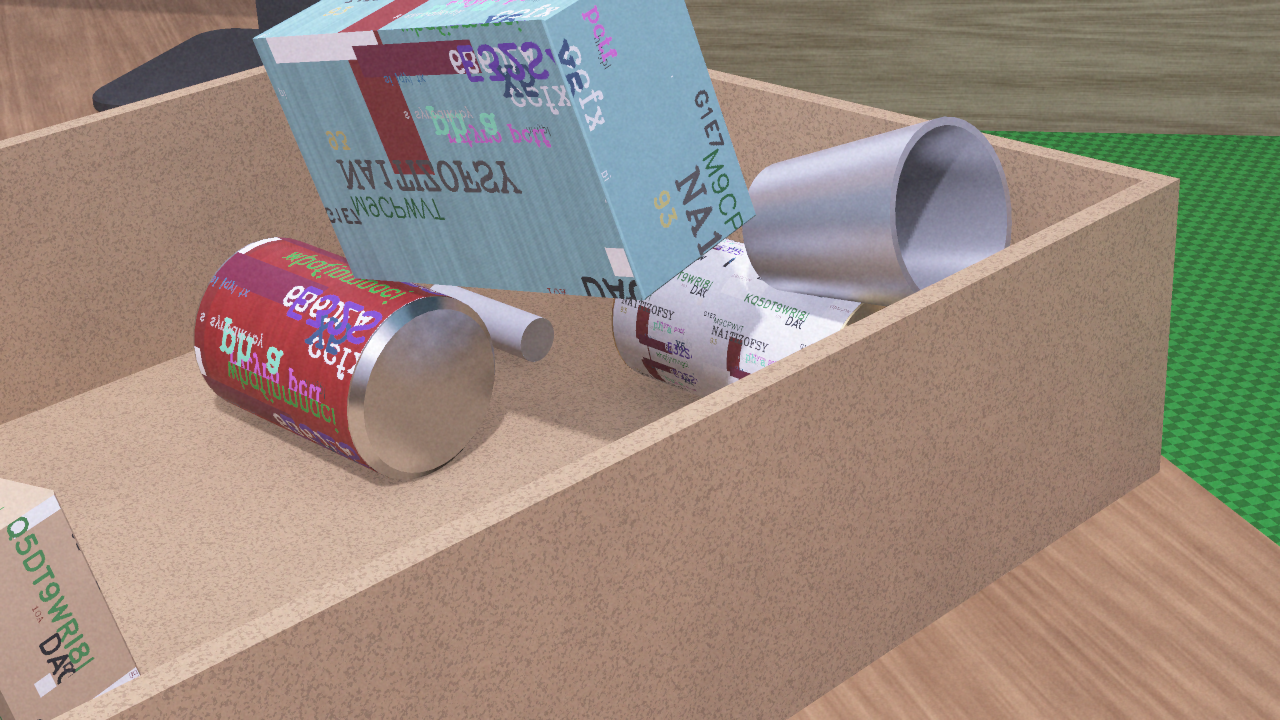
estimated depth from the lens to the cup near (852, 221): 29.0 in
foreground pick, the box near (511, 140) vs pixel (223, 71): the box near (511, 140)
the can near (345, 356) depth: 30.8 in
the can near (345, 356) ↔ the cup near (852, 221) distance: 7.8 in
